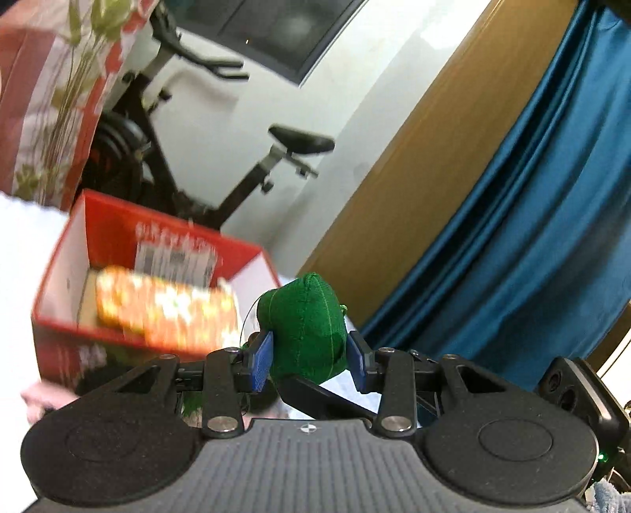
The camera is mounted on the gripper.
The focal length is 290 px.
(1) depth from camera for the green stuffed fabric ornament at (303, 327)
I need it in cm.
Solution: 14.1 centimetres or so.
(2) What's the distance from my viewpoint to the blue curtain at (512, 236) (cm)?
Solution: Estimated at 64.3 centimetres.
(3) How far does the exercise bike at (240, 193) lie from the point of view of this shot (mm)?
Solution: The depth is 1057 millimetres.
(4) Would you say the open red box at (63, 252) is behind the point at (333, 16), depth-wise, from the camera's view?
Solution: no
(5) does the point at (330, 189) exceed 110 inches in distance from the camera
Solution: no
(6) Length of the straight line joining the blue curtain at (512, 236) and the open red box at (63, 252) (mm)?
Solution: 908 millimetres
